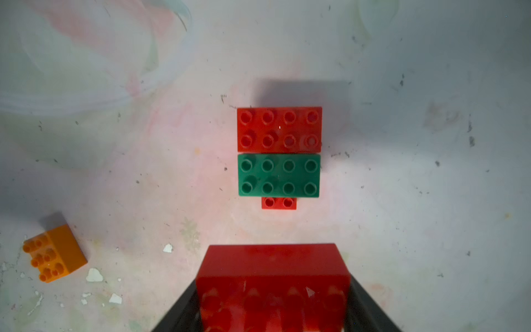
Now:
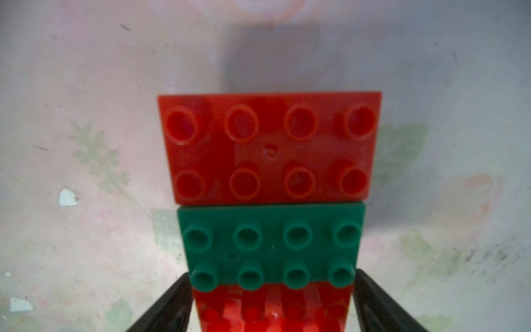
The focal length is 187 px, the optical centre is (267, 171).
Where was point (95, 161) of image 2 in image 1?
[188, 235]
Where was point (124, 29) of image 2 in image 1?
[220, 189]
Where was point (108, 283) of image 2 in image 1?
[168, 298]
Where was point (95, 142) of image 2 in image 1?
[191, 227]
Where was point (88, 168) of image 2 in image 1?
[183, 237]
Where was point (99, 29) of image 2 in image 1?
[210, 187]
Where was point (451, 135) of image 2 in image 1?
[360, 261]
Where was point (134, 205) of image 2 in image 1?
[198, 259]
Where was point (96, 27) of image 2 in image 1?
[209, 186]
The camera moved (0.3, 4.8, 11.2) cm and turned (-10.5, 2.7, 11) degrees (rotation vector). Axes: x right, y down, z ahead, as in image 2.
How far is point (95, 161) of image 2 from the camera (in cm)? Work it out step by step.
Match in image 1: (188, 235)
Lens distortion: small
With the camera's turn undone = (188, 235) rotated by (10.5, -2.7, -11) degrees = (192, 214)
Parallax in x = 192 - 95 = 97 px
Pixels from centre = 192 - 267 = -75 px
Depth = (focal length × move right - pixels from centre × move ahead) / parallax = (187 × 0.3 - (-75) × 11.2) / 97 = (56.1 - (-840)) / 97 = 896.1 / 97 = 9.2 cm
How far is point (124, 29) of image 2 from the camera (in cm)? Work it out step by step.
Match in image 1: (220, 189)
Lens distortion: small, but non-square pixels can throw off triangulation
Depth ≈ 7.8 cm
